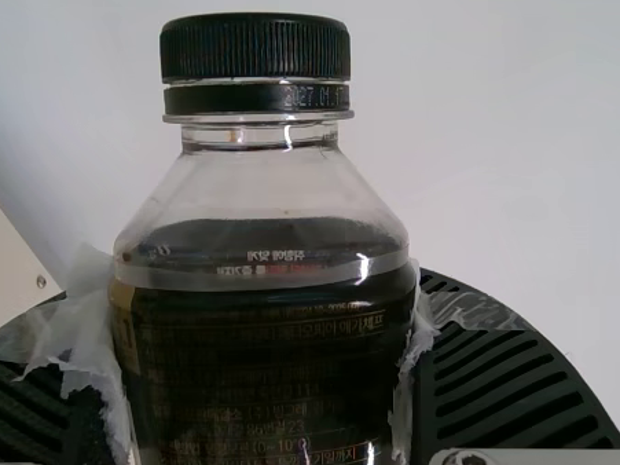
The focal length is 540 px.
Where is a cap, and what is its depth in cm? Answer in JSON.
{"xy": [279, 63], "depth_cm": 9.3}
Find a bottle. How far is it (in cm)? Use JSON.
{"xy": [264, 284], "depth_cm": 8.7}
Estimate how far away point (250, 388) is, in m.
0.09
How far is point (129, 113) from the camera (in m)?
0.53
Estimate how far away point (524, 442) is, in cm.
7.7
